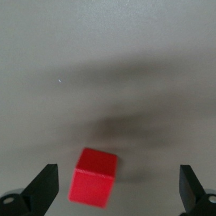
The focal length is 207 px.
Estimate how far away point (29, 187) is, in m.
0.12
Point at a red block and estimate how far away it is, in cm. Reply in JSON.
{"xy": [94, 176], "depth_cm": 23.3}
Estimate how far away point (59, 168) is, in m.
0.28
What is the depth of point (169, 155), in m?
0.28
